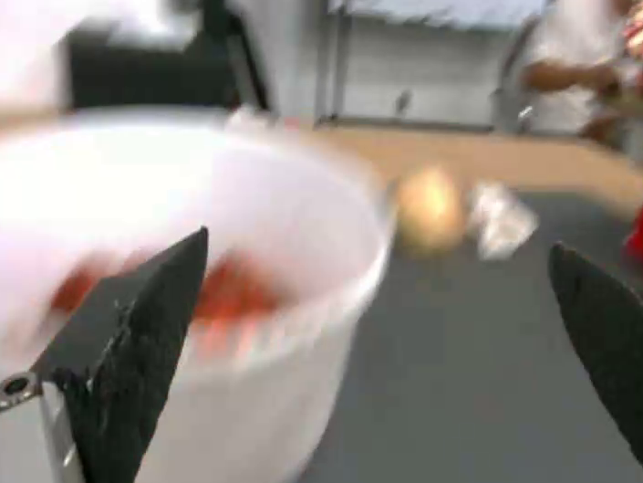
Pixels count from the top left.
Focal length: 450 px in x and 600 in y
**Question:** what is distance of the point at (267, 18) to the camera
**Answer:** About 275.2 centimeters.

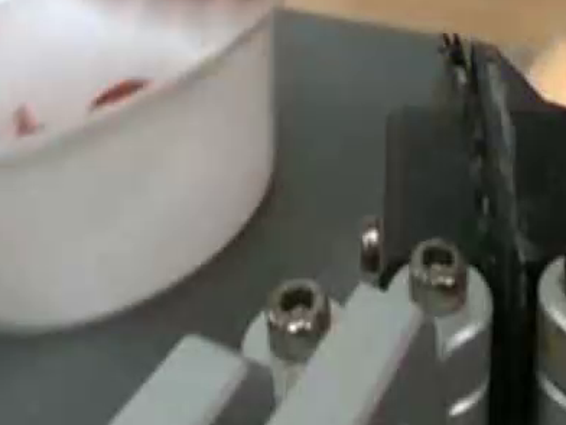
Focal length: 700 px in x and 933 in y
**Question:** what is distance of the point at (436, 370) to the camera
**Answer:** About 8.7 centimeters.

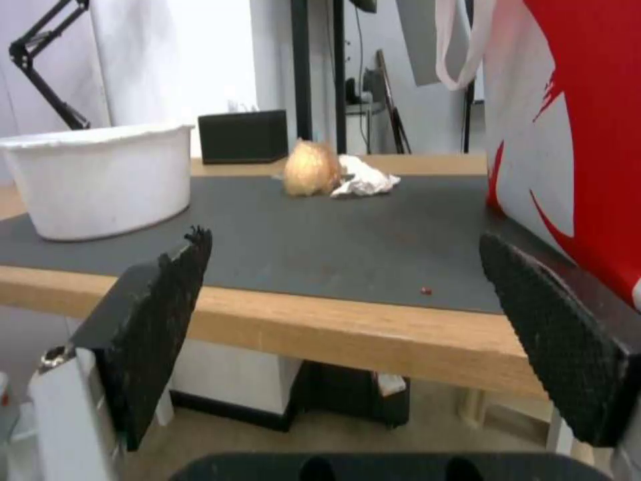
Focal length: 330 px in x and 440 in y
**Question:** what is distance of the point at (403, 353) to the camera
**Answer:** About 21.0 centimeters.

